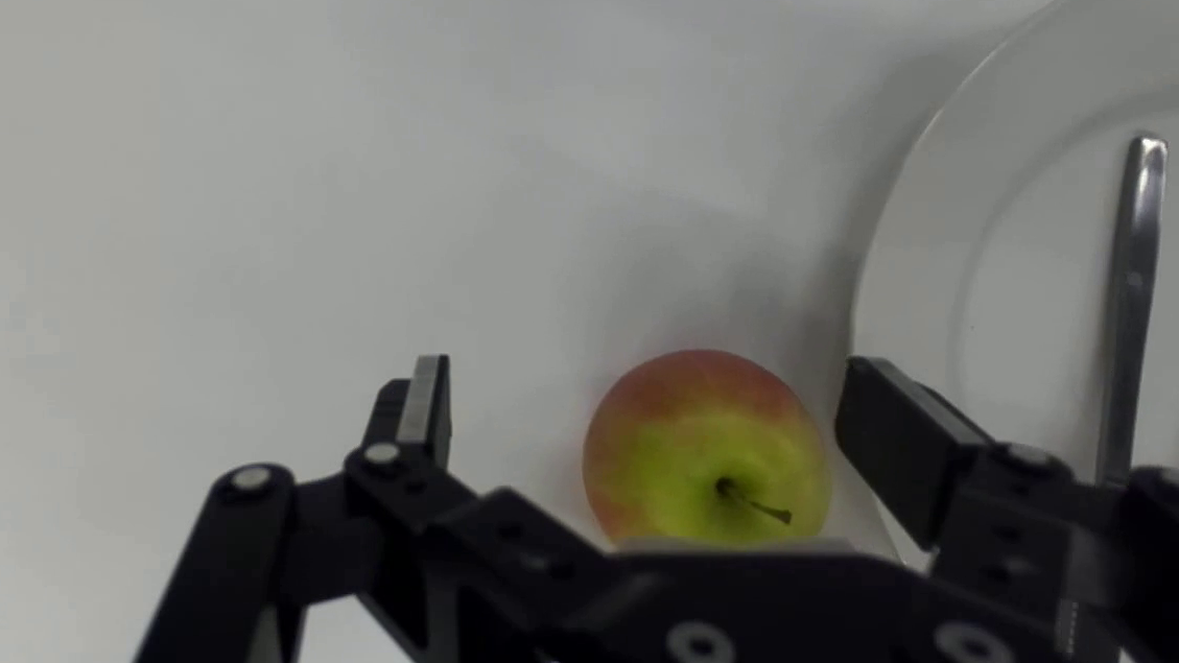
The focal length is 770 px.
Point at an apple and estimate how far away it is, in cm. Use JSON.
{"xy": [707, 472], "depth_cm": 19.7}
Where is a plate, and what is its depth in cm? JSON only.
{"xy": [982, 284], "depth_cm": 25.6}
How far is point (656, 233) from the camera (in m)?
0.257
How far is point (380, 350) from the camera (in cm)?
25.5
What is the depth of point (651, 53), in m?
0.253
